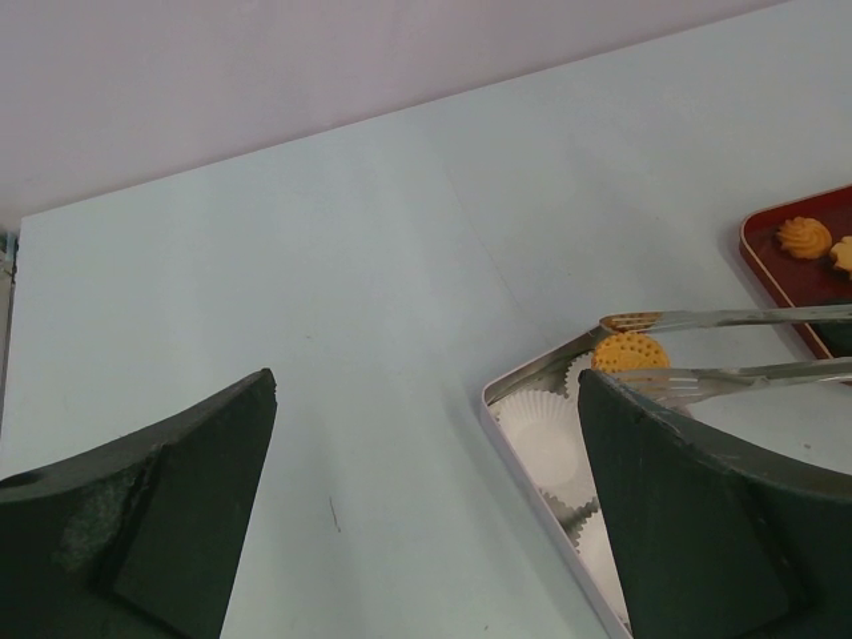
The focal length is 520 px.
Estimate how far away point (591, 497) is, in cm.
33.5
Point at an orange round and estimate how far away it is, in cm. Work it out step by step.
Pixel: (626, 352)
Edge pixels: (593, 356), (662, 348)
Size in pixels = sqrt((662 - 593)^2 + (356 - 348)^2) = 69 px
True size ≈ 4.2 cm
Depth = focal length * true size / size in pixels = 520 * 4.2 / 69 = 31.7 cm
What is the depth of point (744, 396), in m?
0.38
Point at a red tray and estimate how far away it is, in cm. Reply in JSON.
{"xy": [796, 282], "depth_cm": 42.1}
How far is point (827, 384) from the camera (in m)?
0.38
